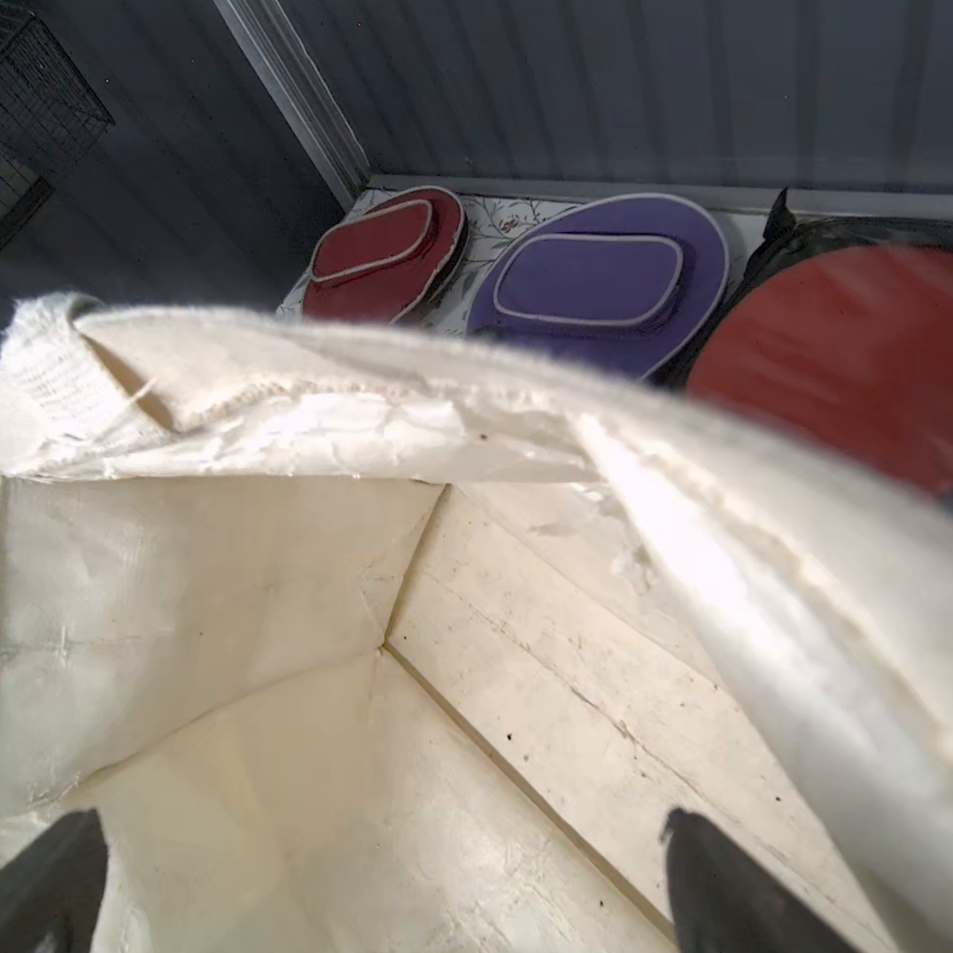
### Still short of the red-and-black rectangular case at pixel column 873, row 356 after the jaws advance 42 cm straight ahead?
no

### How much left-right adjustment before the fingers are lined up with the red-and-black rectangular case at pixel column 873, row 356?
right: 0.261 m

